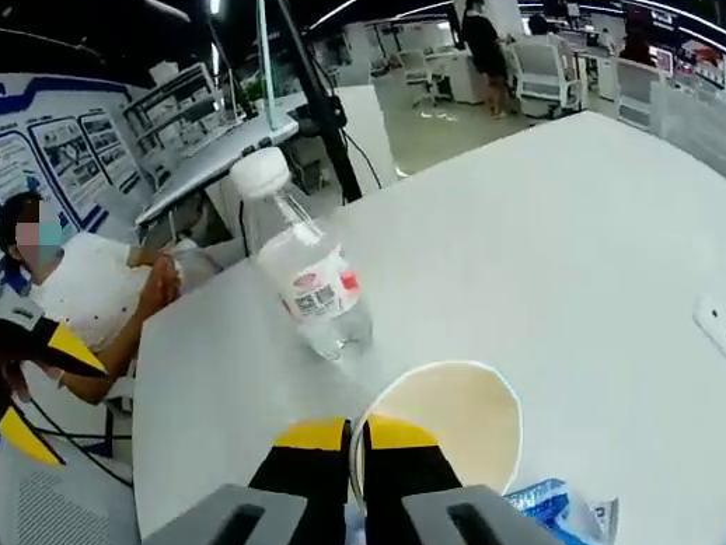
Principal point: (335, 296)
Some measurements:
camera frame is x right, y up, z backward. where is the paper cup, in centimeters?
4.6, -4.8, -10.8
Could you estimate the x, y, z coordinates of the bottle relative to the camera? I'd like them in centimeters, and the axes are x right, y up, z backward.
-2.0, 0.4, -17.5
